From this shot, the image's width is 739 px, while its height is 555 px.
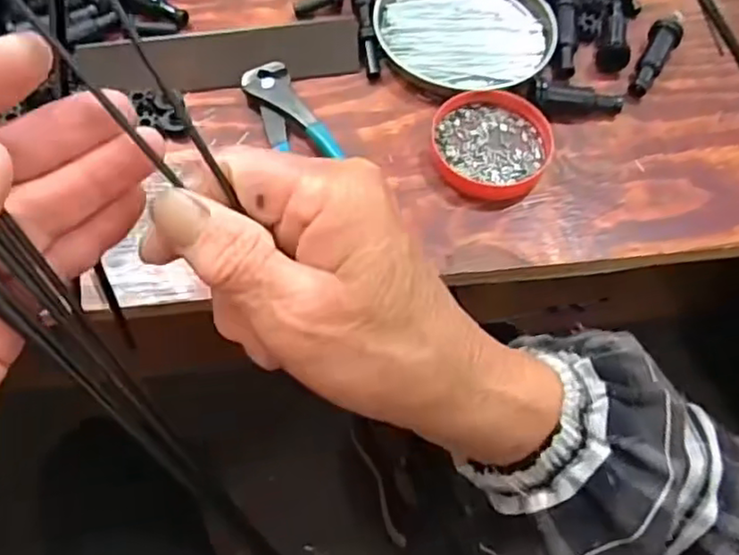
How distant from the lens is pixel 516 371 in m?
0.225

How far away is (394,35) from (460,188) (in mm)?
146

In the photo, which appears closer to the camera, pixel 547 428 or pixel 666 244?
pixel 547 428

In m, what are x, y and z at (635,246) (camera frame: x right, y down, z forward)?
(0.172, -0.020, 0.426)

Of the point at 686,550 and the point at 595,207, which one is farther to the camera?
the point at 595,207

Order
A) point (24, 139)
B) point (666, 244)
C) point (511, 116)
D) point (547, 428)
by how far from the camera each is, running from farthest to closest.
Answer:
1. point (511, 116)
2. point (666, 244)
3. point (547, 428)
4. point (24, 139)

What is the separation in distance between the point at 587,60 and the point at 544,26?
0.140 feet

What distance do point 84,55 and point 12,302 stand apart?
0.303 m

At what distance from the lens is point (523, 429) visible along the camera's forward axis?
221mm

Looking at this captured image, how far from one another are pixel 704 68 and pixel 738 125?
2.14 inches

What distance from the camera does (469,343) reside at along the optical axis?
0.691ft

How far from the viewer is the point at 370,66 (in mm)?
481

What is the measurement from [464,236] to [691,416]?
0.636 ft

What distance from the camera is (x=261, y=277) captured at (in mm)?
196

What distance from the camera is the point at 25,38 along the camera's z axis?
19.7 centimetres

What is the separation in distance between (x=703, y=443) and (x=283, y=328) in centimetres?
16.9

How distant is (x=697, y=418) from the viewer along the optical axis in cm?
26.1

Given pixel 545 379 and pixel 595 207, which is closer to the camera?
pixel 545 379

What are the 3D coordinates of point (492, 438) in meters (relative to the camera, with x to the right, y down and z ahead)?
(0.040, 0.053, 0.218)

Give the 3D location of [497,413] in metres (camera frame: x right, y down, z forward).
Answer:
(0.042, 0.044, 0.216)

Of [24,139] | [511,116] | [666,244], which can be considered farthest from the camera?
[511,116]

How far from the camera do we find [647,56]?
496mm

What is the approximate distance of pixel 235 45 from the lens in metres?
0.475
